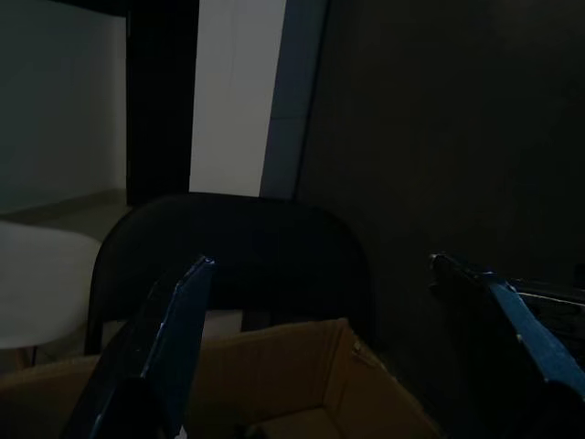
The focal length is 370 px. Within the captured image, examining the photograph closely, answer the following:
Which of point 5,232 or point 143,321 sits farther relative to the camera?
point 5,232

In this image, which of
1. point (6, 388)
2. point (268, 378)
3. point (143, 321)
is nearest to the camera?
point (143, 321)

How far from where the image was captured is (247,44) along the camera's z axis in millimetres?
561

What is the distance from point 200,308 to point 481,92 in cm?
52.8

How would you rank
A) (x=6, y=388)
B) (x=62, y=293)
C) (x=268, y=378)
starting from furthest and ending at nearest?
1. (x=62, y=293)
2. (x=268, y=378)
3. (x=6, y=388)

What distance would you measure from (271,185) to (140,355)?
56.4 cm

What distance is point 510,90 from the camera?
1.591 feet

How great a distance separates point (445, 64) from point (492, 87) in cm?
7.1

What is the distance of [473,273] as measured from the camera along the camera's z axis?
9.4cm

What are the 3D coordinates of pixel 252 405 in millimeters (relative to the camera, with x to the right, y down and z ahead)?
(-63, 268, 528)

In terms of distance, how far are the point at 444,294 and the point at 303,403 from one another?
1.750 feet

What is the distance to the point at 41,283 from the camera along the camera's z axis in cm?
83.2

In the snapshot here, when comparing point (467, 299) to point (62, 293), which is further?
point (62, 293)

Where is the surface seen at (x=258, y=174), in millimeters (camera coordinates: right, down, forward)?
(-62, -69, 598)

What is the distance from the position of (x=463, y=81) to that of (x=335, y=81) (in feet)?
0.666

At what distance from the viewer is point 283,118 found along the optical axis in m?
0.600

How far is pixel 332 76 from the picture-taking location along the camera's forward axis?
62.2 centimetres

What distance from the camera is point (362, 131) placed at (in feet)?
2.007

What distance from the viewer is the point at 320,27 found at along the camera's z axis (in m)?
0.604

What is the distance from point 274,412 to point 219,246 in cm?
25.9

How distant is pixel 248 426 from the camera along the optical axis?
48.5cm

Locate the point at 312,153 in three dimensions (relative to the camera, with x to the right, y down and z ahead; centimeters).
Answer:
(2.7, -11.5, 66.7)

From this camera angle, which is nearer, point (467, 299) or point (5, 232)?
point (467, 299)
